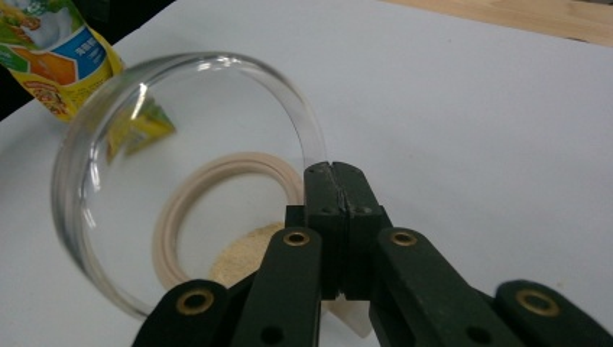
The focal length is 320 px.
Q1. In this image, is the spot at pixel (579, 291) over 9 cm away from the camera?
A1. Yes

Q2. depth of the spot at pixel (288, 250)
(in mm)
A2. 68 mm

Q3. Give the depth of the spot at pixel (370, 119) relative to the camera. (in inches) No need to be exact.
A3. 11 in

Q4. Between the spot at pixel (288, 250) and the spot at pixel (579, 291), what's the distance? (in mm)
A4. 193 mm

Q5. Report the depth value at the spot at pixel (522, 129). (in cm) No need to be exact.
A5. 24 cm

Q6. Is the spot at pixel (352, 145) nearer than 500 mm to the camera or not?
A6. Yes

